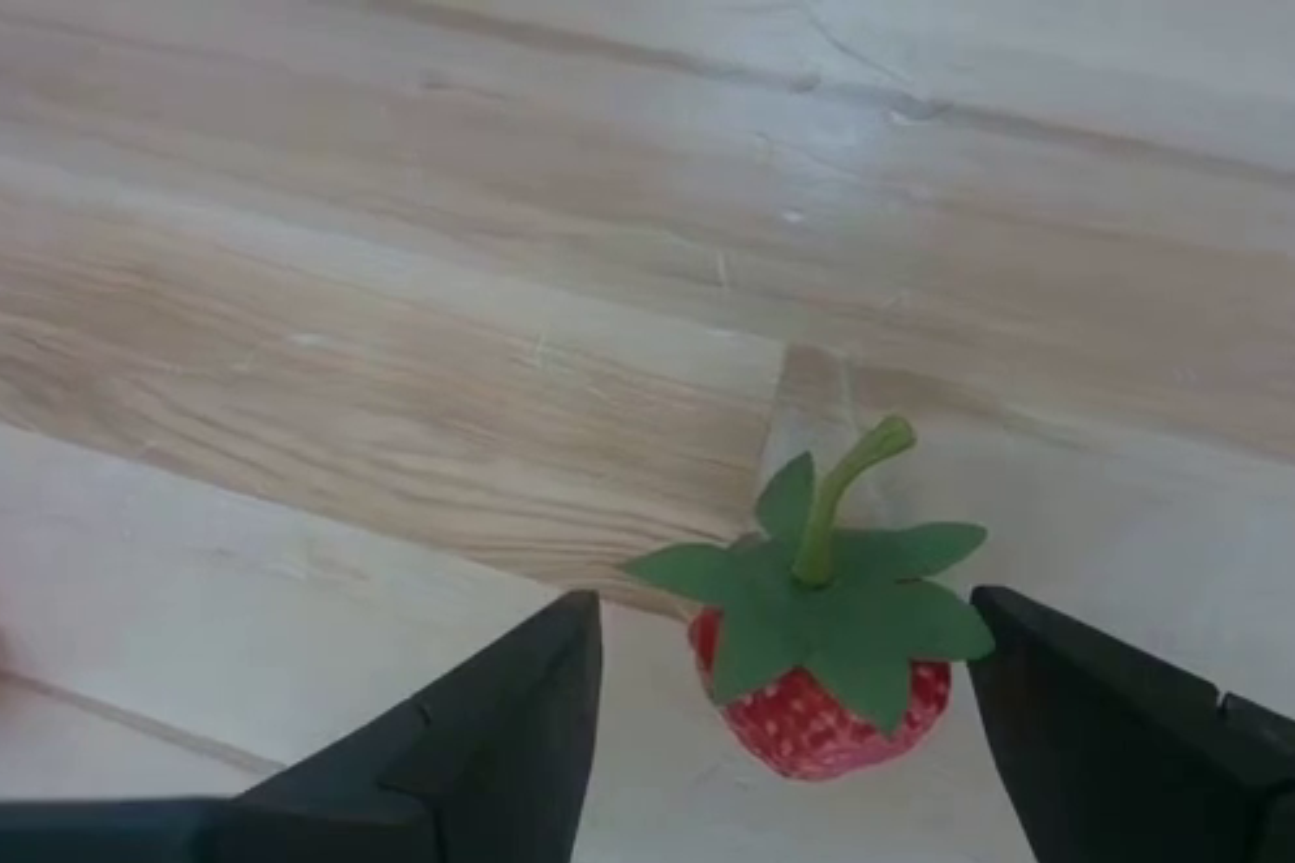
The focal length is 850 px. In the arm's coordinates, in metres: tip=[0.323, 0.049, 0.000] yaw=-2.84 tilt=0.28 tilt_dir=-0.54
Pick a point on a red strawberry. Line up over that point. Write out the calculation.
Red strawberry: pixel (819, 673)
Where the gripper would land: (788, 617)
Offset right in the picture ≈ 0.005 m
Offset up in the picture ≈ 0.000 m
Picture right, in the arm's axes = (cos(yaw), sin(yaw)) = (cos(-2.84), sin(-2.84)) = (-0.955, -0.297)
Picture up, in the arm's axes = (-sin(yaw), cos(yaw)) = (0.297, -0.955)
Move = offset right × picture right + offset up × picture up = 0.005 × (-0.955, -0.297) + 0.000 × (0.297, -0.955) = (-0.005, -0.001) m
Goal = tip + move = (0.323, 0.049) + (-0.005, -0.001) = (0.318, 0.048) m
Distance to move = √((-0.005)² + (-0.001)²) = 0.005 m
Lined up before moving (within 0.02 m)? 0.005 < 0.02, so yes
